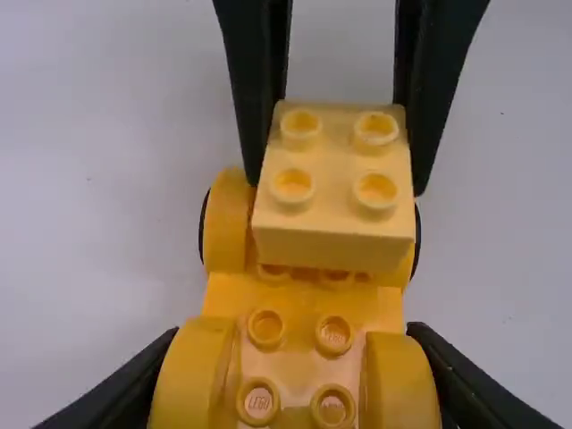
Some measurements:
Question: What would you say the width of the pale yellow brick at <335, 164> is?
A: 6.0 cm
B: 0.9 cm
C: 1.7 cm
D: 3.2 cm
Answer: D

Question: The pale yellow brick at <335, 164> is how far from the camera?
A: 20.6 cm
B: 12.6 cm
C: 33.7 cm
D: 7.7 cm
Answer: D

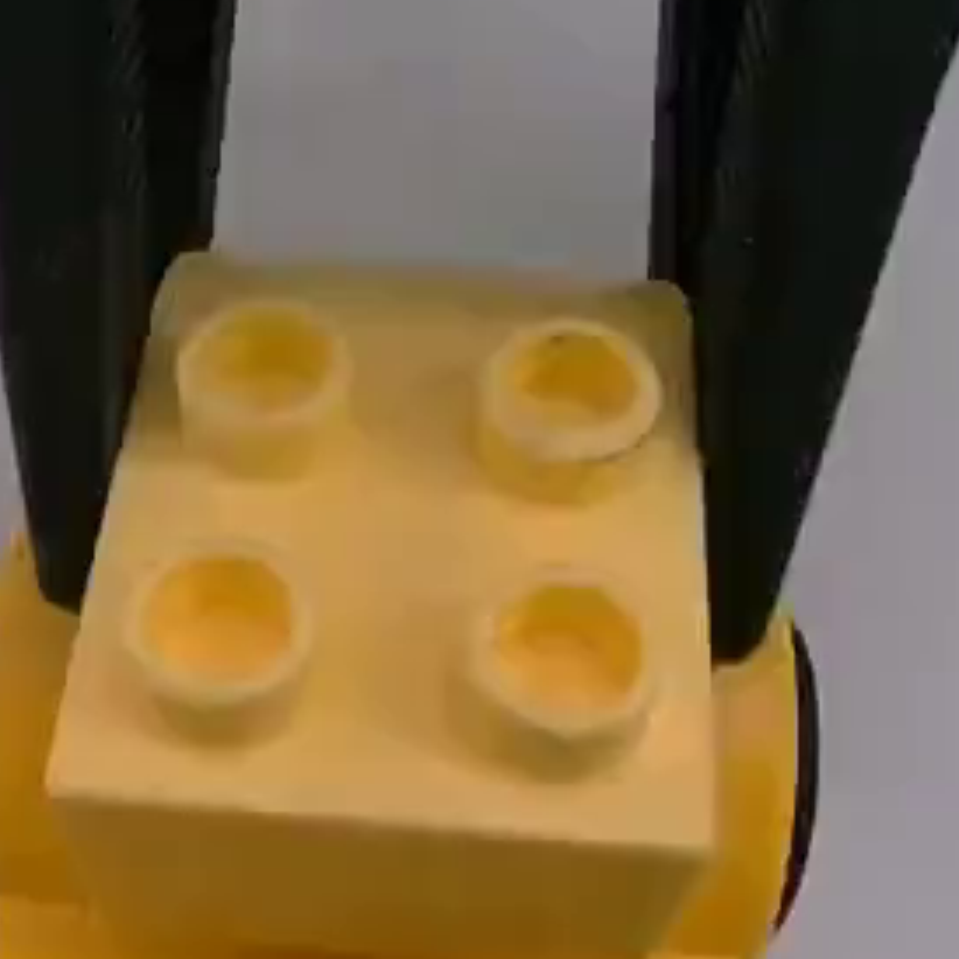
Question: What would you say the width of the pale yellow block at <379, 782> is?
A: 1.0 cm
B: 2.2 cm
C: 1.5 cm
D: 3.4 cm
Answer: D

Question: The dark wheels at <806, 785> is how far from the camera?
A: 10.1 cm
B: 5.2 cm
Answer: A

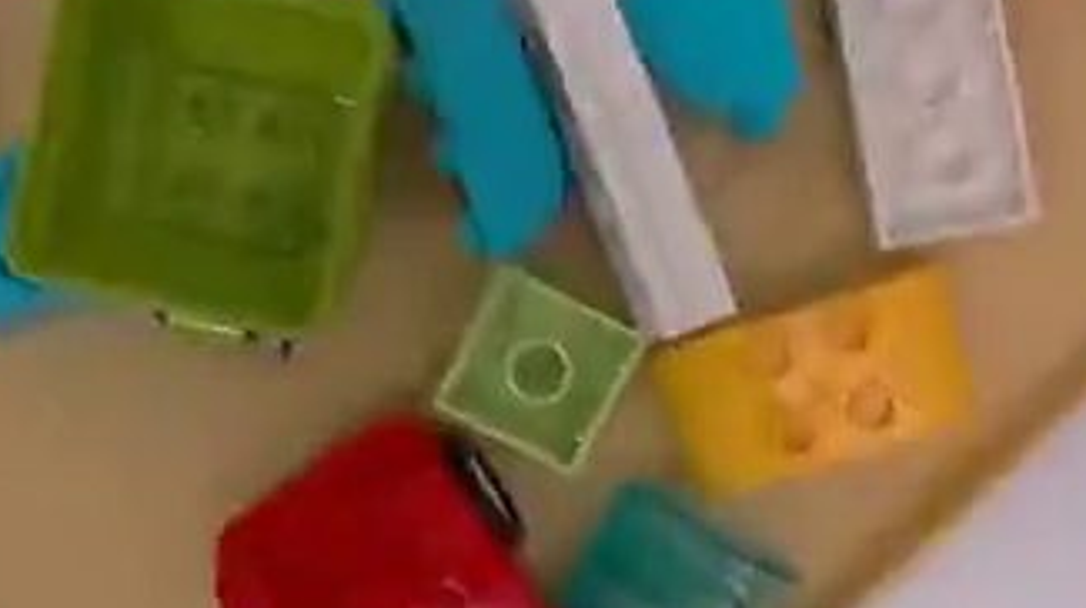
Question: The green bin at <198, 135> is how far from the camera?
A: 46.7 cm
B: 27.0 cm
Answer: B

